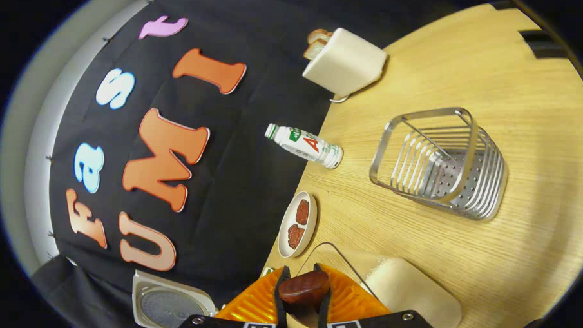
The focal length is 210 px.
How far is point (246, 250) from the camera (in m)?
0.815
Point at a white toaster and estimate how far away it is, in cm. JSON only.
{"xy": [344, 62], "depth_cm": 37.0}
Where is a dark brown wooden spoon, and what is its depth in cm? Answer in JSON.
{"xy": [304, 289], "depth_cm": 9.4}
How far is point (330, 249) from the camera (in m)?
0.378
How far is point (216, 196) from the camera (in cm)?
74.3
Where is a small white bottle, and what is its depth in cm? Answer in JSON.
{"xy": [304, 144], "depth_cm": 43.0}
